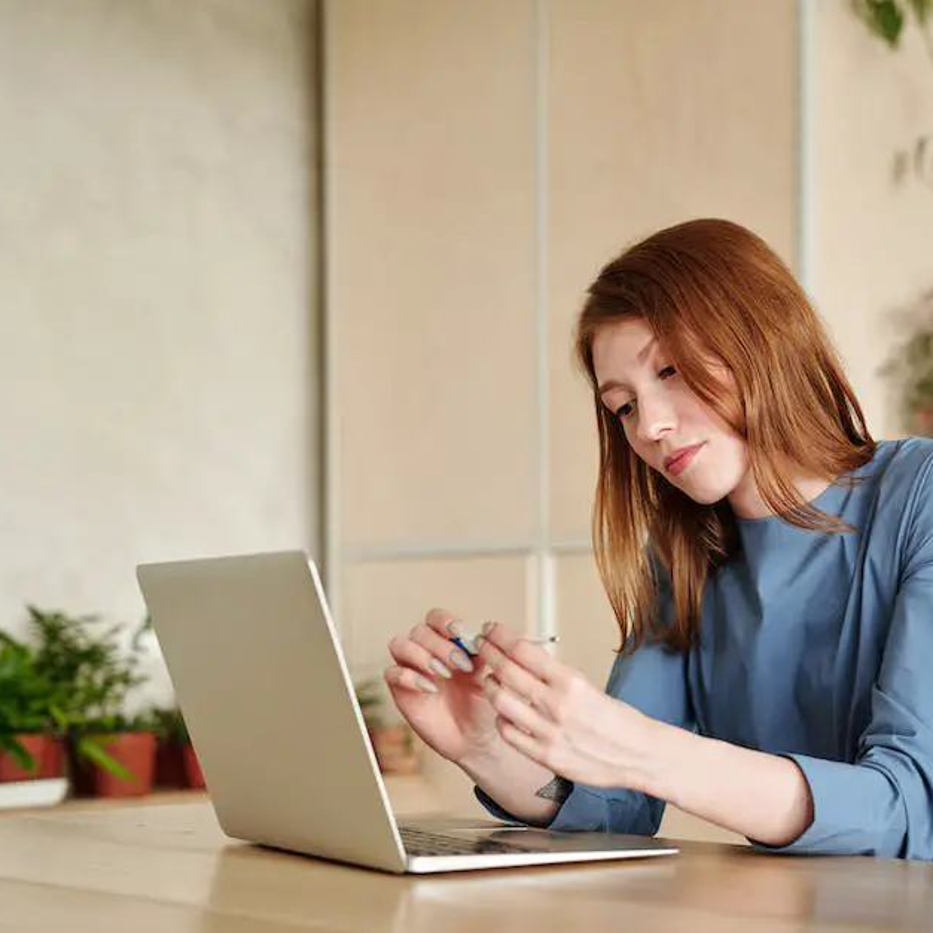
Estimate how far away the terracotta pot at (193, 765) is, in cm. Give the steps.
Endpoints: (185, 744), (198, 790)
Real size: about 10.1 cm
Size in pixels = sqrt((198 - 185)^2 + (790 - 744)^2) = 48 px
Focal length: about 1730 px
Distance from the camera = focal length * real size / size in pixels = 1730 * 10.1 / 48 = 364.0 cm
